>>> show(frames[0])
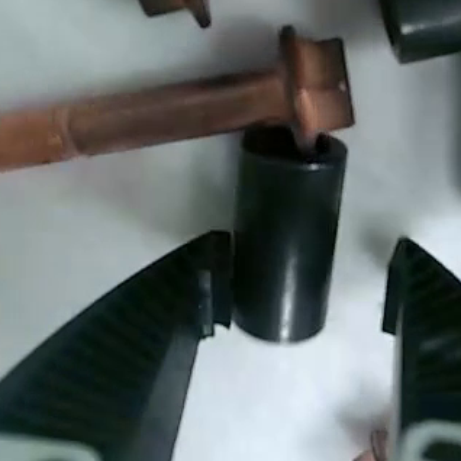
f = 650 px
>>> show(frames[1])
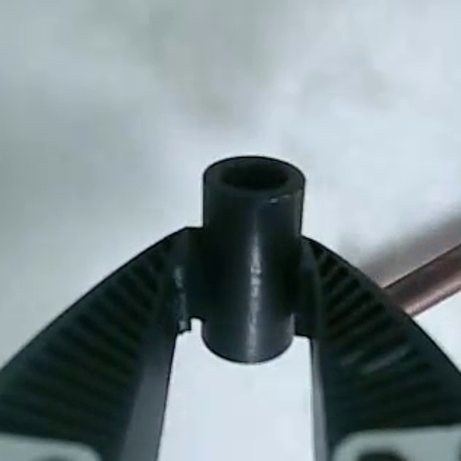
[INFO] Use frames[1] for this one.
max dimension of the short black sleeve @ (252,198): 0.041 metres
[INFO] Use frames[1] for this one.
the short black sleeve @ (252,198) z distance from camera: 0.116 metres
